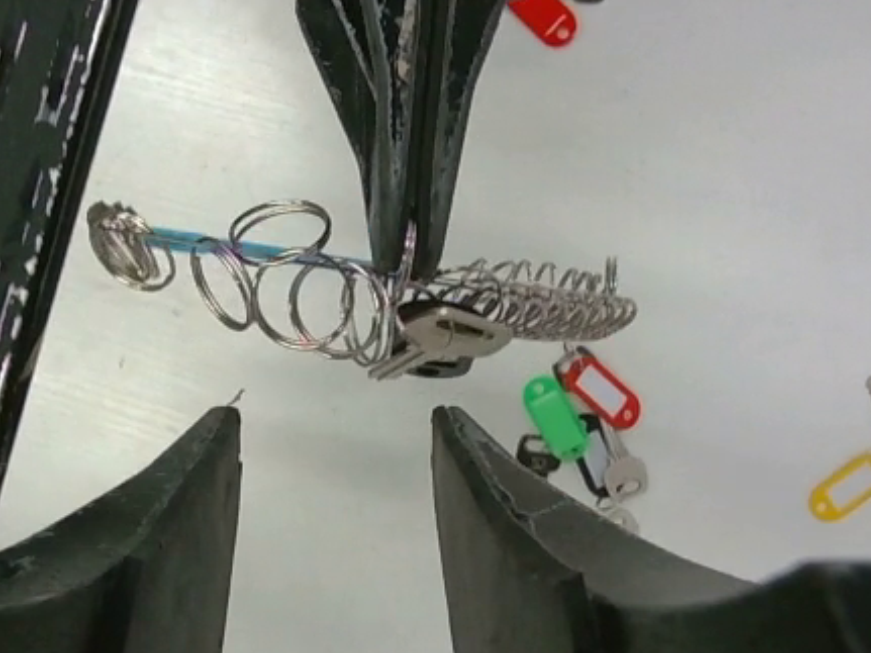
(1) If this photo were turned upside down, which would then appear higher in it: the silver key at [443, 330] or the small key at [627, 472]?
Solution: The small key
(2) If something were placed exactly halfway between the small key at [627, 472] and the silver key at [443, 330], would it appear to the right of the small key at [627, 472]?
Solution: No
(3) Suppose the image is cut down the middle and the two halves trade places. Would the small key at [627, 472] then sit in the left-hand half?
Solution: Yes
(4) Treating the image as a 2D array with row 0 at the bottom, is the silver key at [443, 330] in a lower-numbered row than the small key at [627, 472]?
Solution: No
